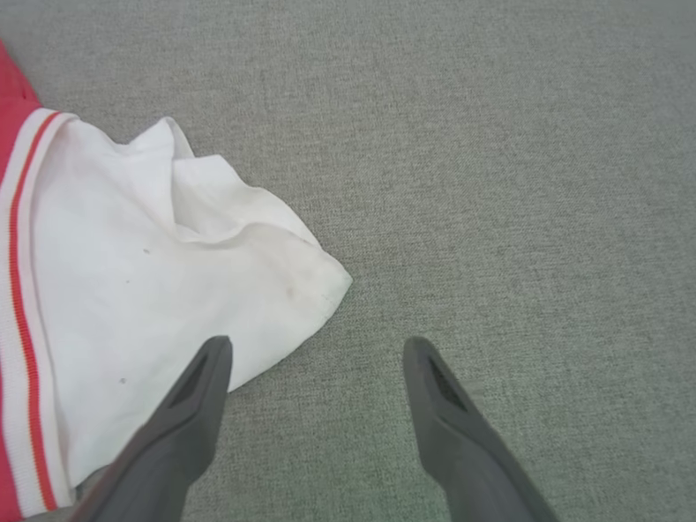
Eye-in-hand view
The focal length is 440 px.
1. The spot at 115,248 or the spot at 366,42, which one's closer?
The spot at 115,248 is closest.
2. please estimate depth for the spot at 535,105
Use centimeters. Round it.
I'd estimate 21 cm.
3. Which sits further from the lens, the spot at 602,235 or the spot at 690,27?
Looks like the spot at 690,27.
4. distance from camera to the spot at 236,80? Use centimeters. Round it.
Roughly 21 cm from the viewpoint.
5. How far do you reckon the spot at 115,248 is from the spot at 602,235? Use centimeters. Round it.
About 19 cm apart.
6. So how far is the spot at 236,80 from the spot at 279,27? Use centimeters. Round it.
My estimate is 4 cm.
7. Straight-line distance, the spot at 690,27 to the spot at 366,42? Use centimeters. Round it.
I get 17 cm.
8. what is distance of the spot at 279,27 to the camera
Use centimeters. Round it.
Estimated at 23 cm.
